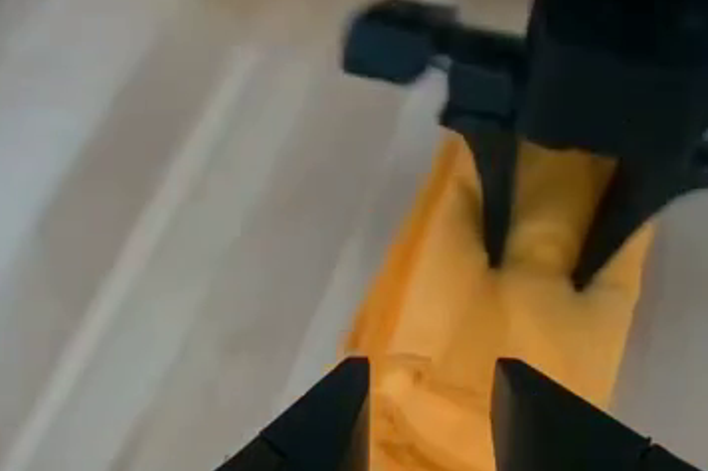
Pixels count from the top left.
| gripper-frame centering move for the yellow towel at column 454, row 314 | 2.4 cm to the right / 5.2 cm down |
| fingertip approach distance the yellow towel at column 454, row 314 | 15.9 cm |
